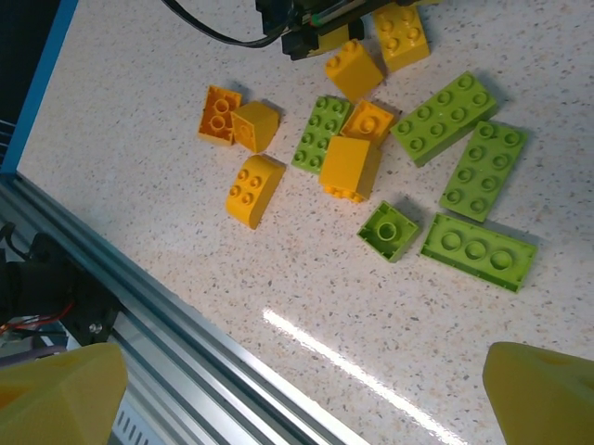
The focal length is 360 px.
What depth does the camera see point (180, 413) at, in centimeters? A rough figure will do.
About 35 cm
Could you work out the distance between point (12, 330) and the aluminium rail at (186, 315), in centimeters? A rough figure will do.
About 22 cm
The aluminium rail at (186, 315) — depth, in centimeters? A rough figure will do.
About 36 cm
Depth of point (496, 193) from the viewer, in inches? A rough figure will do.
About 9 in
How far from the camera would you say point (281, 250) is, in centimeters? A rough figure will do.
About 32 cm
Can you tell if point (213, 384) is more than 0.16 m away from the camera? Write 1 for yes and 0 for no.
1
